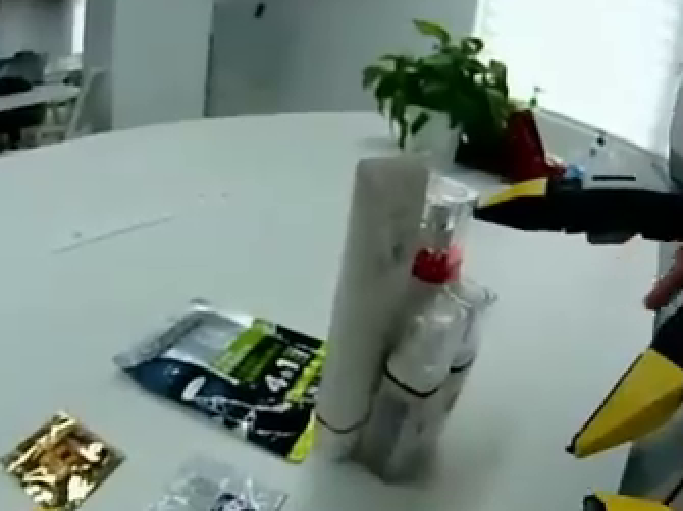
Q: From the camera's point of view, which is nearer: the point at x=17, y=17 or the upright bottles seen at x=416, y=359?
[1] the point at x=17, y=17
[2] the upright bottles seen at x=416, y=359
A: 2
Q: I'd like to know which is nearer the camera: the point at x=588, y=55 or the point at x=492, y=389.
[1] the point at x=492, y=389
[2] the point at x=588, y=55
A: 1
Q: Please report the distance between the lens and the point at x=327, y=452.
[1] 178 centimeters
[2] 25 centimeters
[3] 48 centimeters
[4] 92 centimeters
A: 2
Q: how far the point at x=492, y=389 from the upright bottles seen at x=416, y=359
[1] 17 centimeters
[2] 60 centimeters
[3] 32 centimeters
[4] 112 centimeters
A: 1
